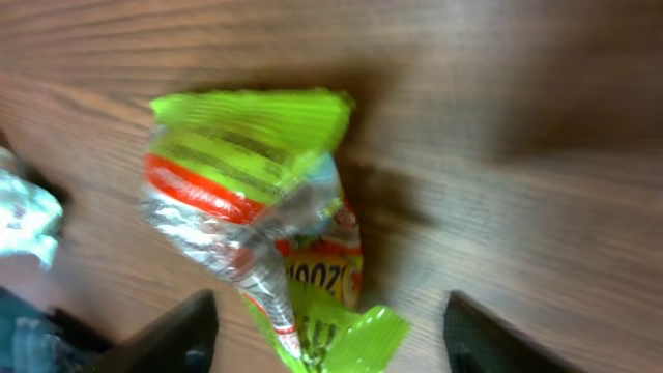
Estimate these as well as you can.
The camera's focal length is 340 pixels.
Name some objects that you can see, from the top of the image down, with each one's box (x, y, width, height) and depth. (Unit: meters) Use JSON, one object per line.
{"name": "crumpled clear plastic wrapper", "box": [0, 147, 62, 122], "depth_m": 0.263}
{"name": "crumpled green candy wrapper", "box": [242, 280, 168, 93], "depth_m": 0.114}

